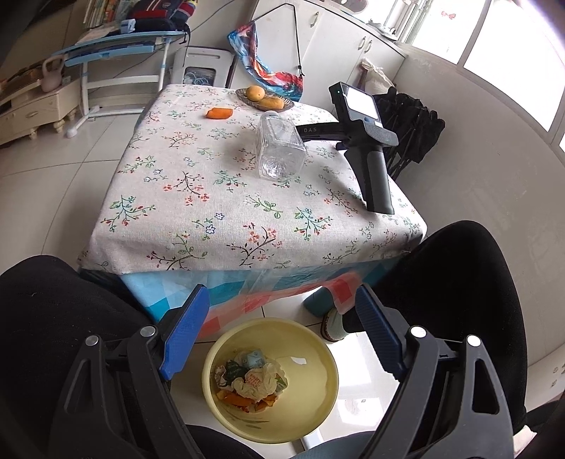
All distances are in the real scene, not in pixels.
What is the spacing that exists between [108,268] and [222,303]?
180 millimetres

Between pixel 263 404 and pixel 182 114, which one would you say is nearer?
pixel 182 114

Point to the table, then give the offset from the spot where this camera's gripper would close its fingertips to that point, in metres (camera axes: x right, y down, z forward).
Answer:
[226,197], offset (-0.059, -0.069, 0.098)

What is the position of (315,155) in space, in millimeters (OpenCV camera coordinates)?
(62, -135, 376)

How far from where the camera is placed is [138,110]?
1.054 metres

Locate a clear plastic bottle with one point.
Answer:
(280, 150)

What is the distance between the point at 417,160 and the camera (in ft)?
3.295

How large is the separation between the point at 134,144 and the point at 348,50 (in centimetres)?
152.9

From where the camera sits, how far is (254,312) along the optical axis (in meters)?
0.577

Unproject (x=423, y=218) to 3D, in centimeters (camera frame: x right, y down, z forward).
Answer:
(95.6, -7.4, 123.7)

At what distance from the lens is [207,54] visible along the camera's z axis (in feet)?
2.998

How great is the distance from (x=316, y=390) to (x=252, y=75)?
1.451 m

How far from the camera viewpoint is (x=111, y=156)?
2.528ft

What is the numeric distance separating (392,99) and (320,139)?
3.643ft

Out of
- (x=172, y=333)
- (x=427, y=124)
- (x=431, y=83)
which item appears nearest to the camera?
(x=172, y=333)

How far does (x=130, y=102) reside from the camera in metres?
1.080

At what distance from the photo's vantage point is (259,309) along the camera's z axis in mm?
587

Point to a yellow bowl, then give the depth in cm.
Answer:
(310,399), 33.6 cm

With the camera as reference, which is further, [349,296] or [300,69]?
[300,69]

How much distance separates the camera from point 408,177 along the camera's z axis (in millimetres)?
1329
